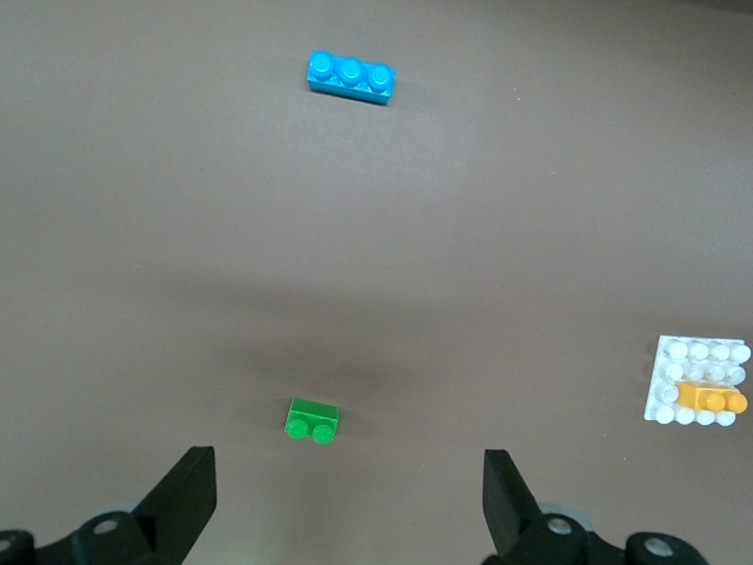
On screen, must the green brick at x=310, y=418 move down or up to reach the blue brick at x=348, y=77? Format: JSON
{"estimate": "up"}
Does the green brick at x=310, y=418 measure less than 0.03 m in width? Format: JSON
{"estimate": false}
